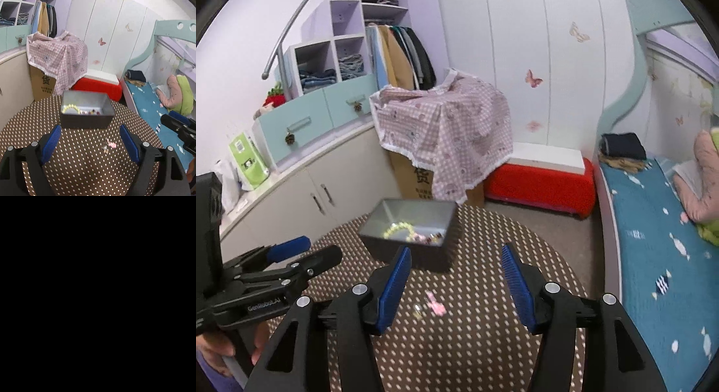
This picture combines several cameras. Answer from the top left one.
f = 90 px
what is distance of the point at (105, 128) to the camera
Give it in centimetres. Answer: 28.1 centimeters
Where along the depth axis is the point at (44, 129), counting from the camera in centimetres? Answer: 22.4 centimeters
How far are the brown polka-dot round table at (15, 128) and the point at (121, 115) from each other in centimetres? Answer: 37.5 centimeters
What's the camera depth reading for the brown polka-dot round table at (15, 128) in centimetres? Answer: 18.3 centimeters
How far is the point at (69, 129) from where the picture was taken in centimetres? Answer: 24.9 centimeters
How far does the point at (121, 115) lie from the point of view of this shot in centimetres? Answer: 35.4 centimeters
